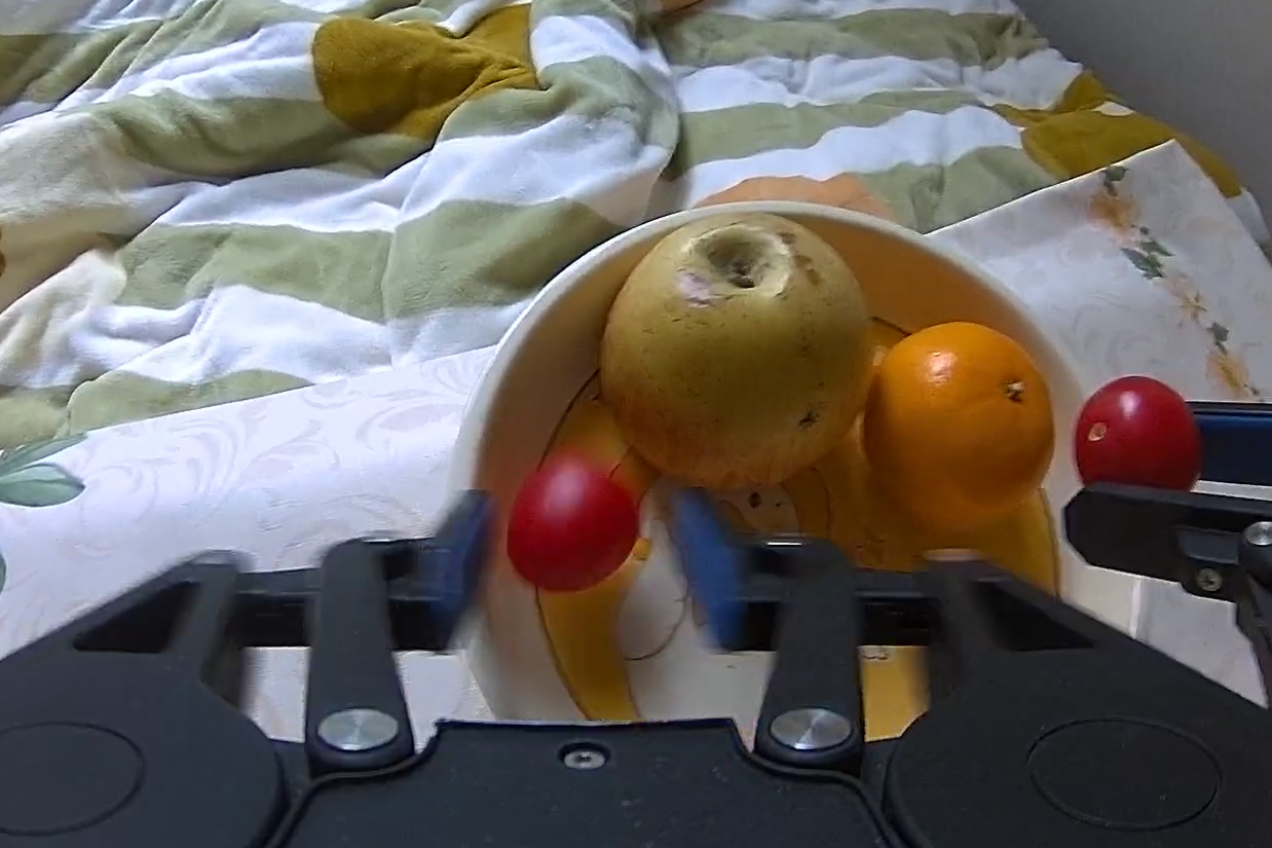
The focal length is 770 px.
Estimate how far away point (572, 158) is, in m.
0.443
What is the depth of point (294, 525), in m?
0.195
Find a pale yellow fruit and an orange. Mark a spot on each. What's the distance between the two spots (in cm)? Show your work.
Pale yellow fruit: at (735, 346), depth ≈ 16.7 cm
Orange: at (957, 416), depth ≈ 17.3 cm
Difference in the image plane ≈ 6.1 cm
Depth difference = 17.3 - 16.7 = 0.6 cm
Straight-line distance = √(difference in the image plane² + depth difference²) = √(6.1² + 0.6²) = 6.1 cm
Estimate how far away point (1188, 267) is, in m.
0.285
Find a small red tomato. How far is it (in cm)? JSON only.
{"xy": [1134, 431], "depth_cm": 12.2}
